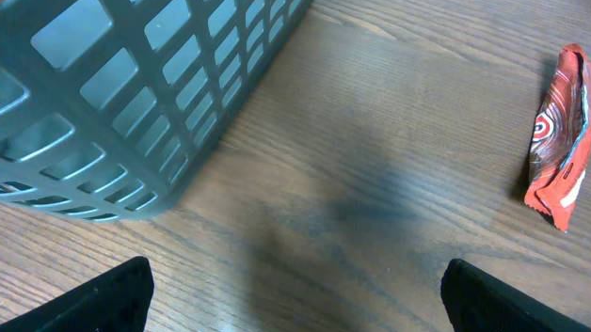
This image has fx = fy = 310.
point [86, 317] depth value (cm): 7
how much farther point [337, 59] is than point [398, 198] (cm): 6
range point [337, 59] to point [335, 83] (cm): 3
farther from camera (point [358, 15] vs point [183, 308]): point [358, 15]
